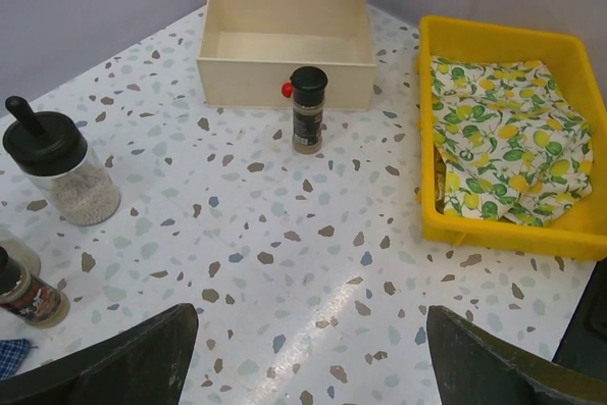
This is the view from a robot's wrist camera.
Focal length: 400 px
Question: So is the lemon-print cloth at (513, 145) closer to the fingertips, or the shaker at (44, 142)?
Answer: shaker

